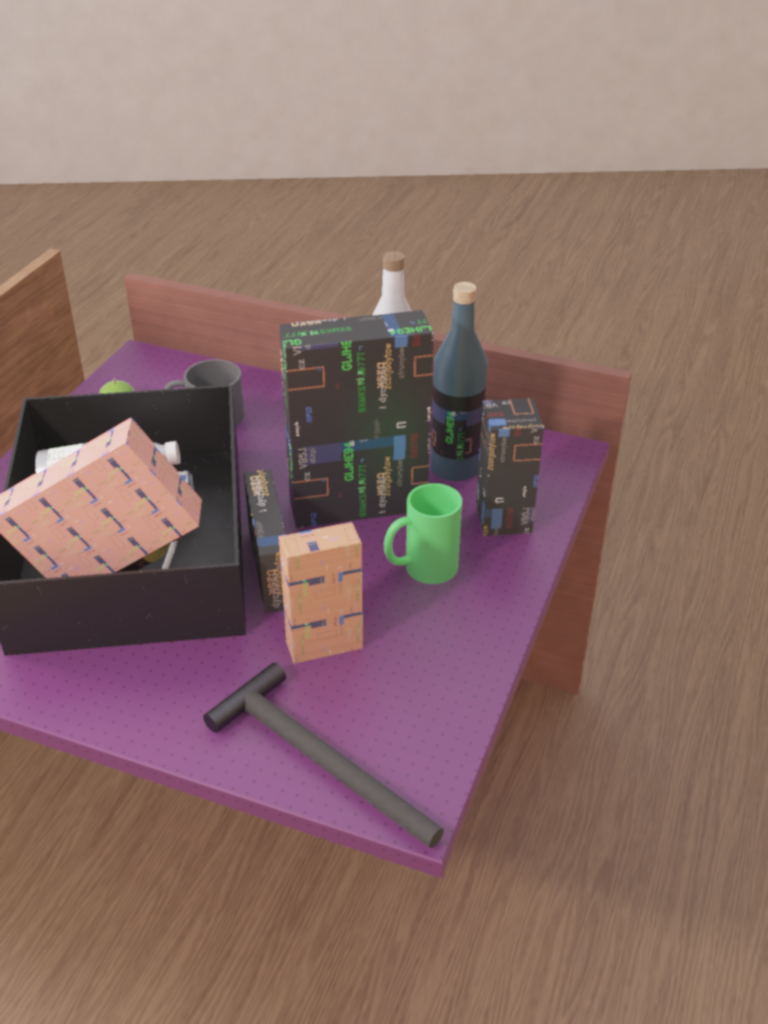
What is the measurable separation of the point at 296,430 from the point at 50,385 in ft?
2.347

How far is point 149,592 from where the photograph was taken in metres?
1.397

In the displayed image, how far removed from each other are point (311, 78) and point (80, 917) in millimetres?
2914

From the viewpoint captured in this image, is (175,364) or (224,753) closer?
(224,753)

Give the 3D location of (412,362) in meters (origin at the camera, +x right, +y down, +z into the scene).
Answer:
(0.037, -0.194, 1.492)

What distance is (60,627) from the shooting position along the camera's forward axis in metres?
1.415

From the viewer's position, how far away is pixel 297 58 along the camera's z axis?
149.55 inches

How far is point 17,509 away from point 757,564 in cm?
166.8

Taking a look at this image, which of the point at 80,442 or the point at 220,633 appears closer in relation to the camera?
the point at 220,633

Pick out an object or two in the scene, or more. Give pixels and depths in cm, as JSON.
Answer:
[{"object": "box", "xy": [99, 506], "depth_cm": 138.4}]

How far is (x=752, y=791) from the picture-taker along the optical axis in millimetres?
2020

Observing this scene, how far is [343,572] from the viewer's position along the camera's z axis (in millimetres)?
1355

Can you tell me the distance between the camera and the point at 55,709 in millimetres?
1366

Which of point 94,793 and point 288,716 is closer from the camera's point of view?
point 288,716

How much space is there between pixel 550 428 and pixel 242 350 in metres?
0.549

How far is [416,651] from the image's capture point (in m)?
1.442

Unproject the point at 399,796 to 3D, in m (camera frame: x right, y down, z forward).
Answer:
(0.017, 0.308, 1.247)

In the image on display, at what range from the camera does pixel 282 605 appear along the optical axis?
1490mm
